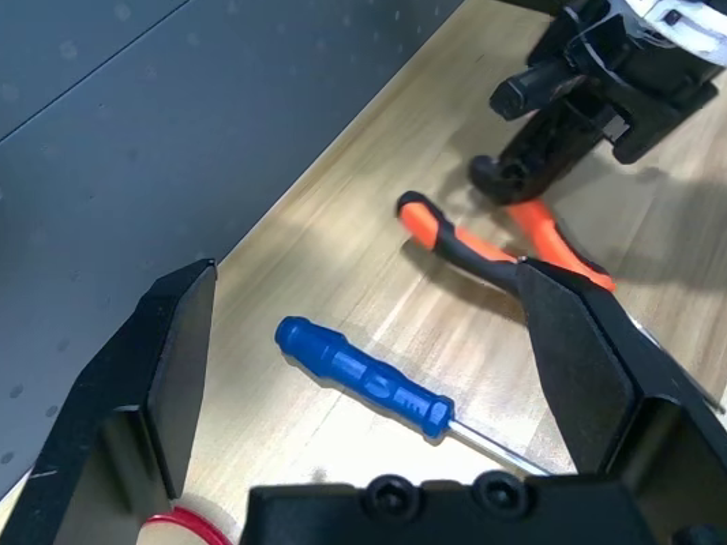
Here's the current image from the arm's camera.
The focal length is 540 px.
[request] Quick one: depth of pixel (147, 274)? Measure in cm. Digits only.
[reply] 25.3
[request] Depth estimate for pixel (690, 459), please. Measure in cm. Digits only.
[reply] 7.8
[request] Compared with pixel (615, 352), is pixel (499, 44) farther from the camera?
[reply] Yes.
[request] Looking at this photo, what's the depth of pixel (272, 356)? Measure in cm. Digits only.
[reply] 26.9
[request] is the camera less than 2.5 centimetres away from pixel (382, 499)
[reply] No.
